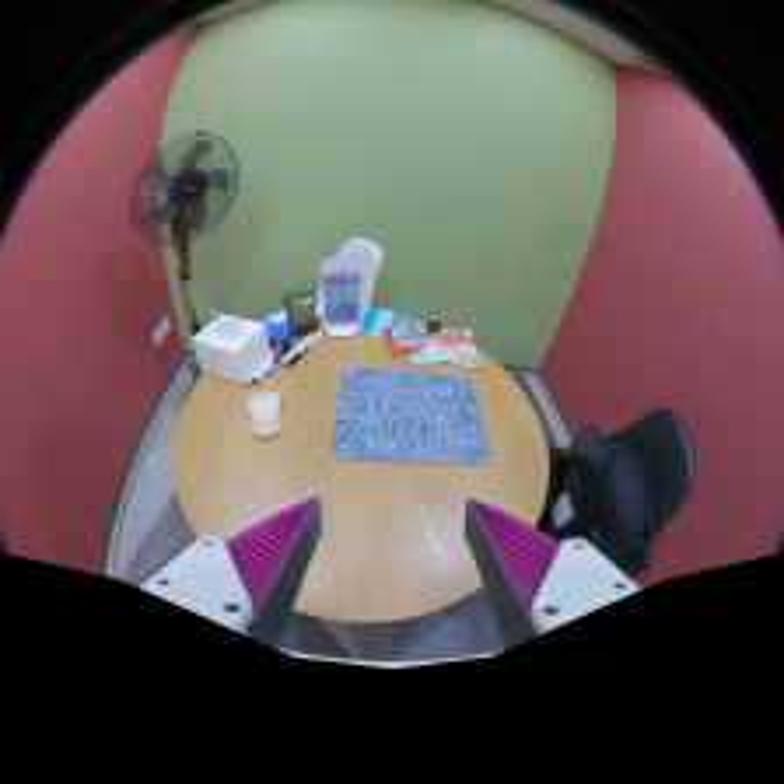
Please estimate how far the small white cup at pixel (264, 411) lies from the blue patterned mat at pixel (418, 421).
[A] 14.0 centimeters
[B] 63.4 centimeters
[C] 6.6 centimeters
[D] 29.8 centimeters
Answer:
D
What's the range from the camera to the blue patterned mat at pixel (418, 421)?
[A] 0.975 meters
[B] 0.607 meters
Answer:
B
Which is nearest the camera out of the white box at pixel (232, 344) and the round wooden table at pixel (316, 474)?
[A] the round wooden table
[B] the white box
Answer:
A
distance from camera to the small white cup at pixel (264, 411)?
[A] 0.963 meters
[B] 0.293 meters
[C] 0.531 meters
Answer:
C
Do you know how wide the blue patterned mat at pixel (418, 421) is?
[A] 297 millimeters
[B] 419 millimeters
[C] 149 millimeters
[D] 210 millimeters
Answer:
A
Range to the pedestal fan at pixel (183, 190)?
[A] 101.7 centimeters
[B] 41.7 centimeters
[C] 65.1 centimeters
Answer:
C
